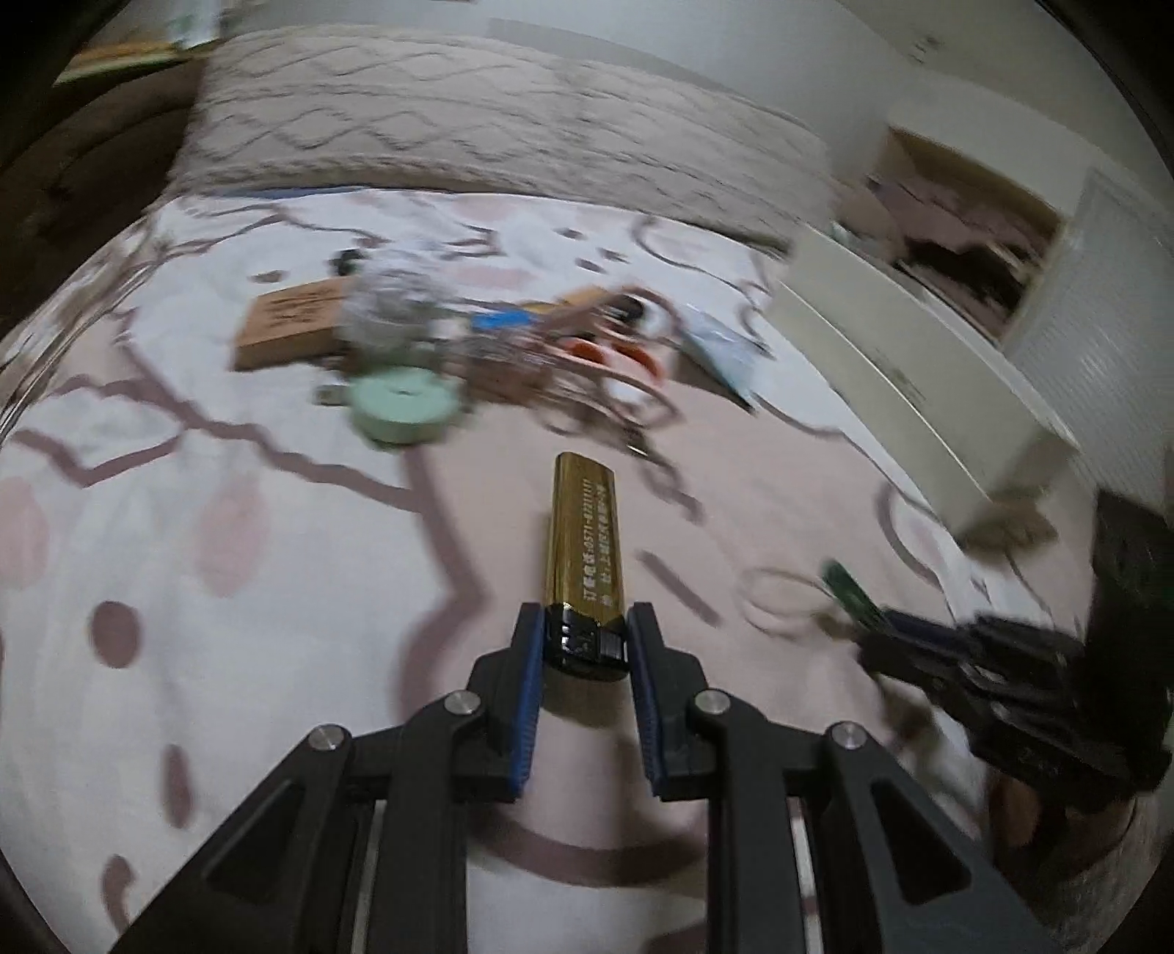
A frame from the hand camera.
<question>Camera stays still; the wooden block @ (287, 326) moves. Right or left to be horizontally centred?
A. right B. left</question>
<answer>A</answer>
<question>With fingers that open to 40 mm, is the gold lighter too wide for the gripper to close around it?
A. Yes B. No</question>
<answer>B</answer>
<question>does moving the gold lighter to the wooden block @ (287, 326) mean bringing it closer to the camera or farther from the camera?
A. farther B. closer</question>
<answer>A</answer>
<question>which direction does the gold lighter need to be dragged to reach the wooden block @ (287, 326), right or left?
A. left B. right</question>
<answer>A</answer>
